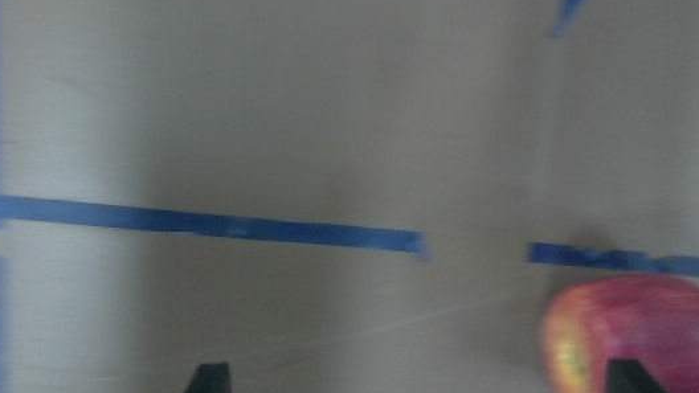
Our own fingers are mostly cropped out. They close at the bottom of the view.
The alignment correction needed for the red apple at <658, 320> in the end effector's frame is 12 cm to the right and 3 cm down.
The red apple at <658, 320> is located 16 cm from the end effector's fingertips.
